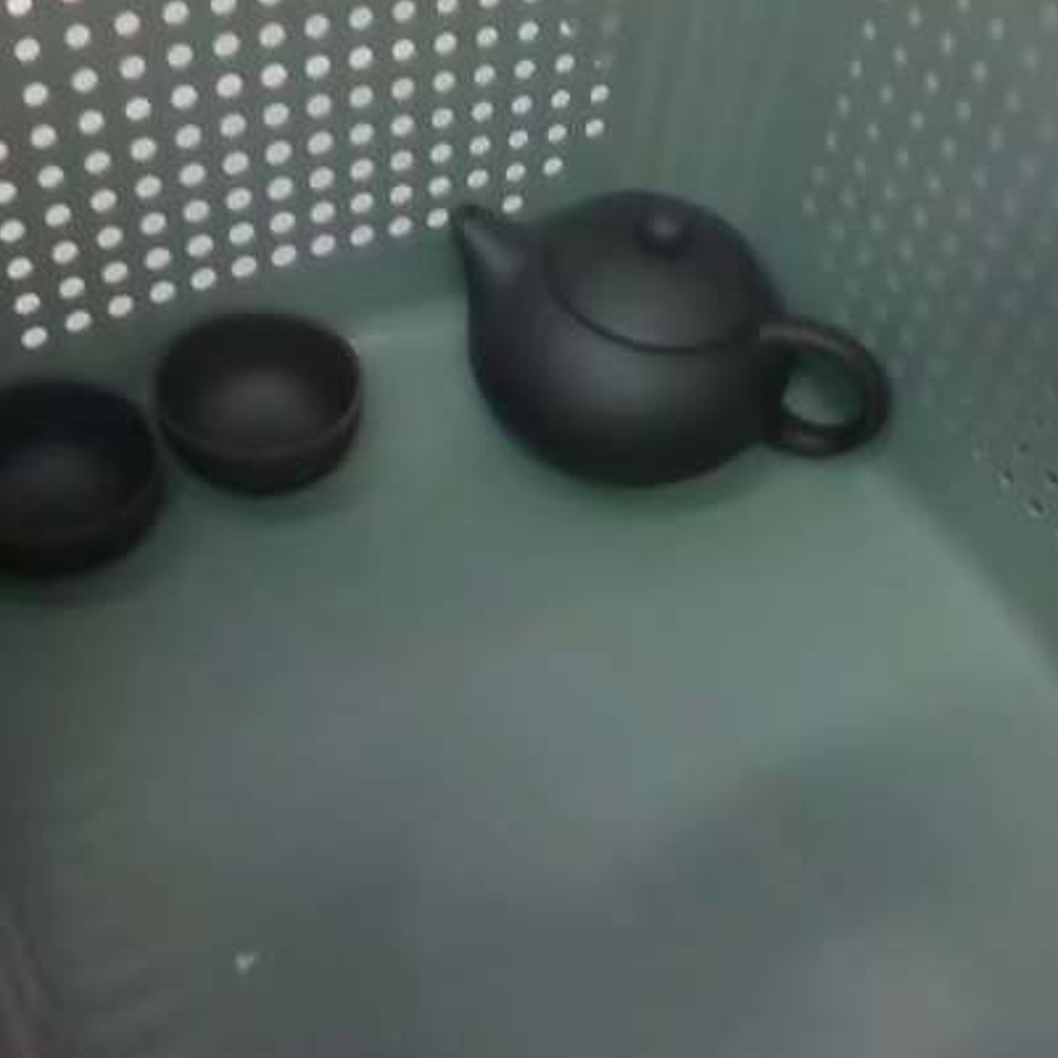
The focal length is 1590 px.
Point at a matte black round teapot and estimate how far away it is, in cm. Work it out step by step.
Location: (637, 349)
Edges: (470, 353), (820, 323)
Size in the image = √((820 − 470)² + (353 − 323)²) = 351 px
Actual size ≈ 8.7 cm
Distance = focal length × actual size / size in the image = 1590 × 8.7 / 351 = 39.4 cm
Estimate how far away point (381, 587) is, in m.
0.38
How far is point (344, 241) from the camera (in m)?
0.39
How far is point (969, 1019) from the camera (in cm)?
33.4
